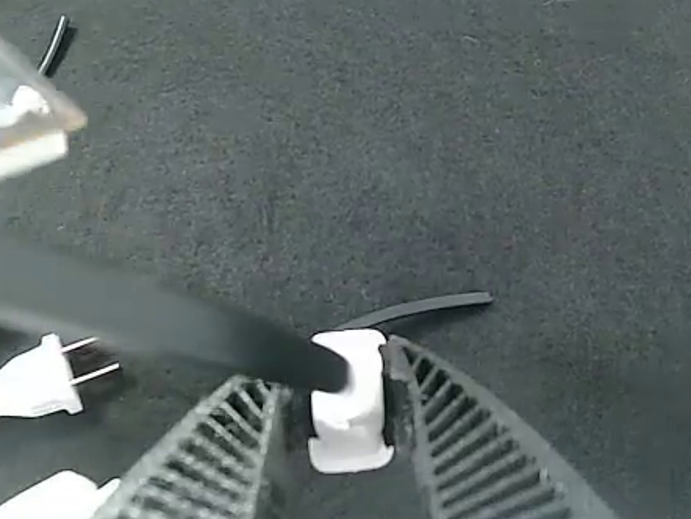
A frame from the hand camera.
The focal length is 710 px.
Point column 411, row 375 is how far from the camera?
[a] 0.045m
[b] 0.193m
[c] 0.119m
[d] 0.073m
c

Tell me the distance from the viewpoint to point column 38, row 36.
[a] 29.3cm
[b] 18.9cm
a

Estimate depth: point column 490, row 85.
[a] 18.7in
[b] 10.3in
b

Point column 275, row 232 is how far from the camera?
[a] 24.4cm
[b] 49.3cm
a

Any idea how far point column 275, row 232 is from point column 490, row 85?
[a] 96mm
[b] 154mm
a

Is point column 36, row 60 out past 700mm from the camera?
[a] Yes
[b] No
b

